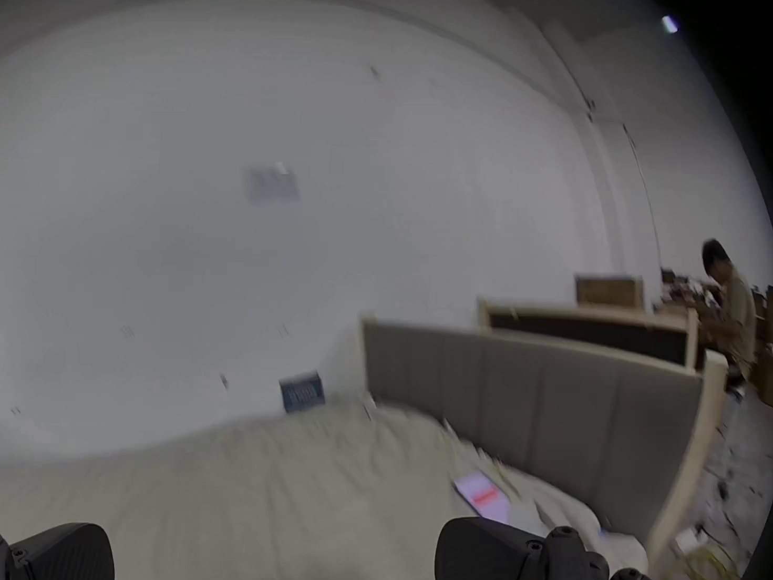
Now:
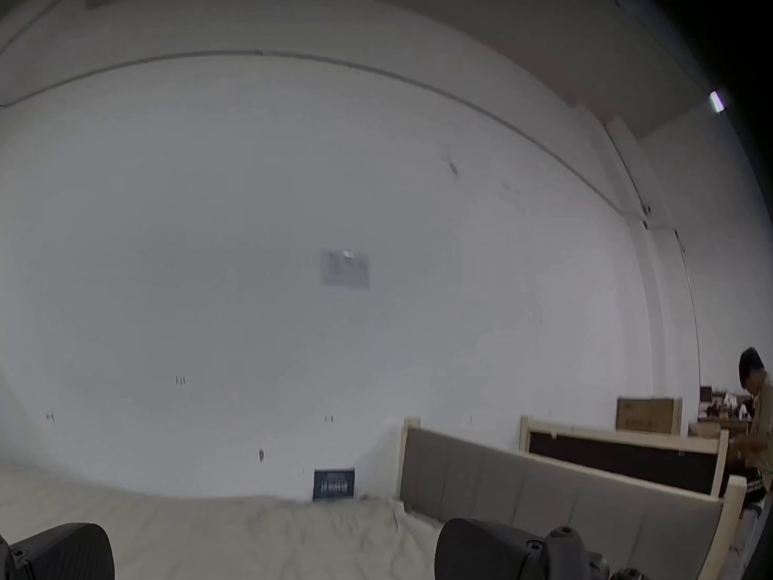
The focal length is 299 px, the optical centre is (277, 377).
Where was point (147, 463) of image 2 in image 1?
[117, 420]
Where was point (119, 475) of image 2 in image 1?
[95, 441]
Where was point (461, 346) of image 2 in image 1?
[402, 233]
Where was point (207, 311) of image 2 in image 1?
[134, 252]
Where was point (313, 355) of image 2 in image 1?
[251, 268]
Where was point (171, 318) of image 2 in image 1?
[99, 271]
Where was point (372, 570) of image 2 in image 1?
[352, 467]
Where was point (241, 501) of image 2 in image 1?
[216, 430]
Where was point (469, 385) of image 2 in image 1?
[417, 270]
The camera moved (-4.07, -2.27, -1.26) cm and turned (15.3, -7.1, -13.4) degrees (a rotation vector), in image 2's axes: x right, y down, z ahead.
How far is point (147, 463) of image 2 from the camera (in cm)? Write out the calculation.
Same point in image 1: (117, 420)
Lens distortion: too large to triangulate
Depth by eye ≈ 113.0 cm
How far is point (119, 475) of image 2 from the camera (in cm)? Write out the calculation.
Same point in image 1: (95, 441)
Lens distortion: too large to triangulate
Depth by eye ≈ 111.7 cm
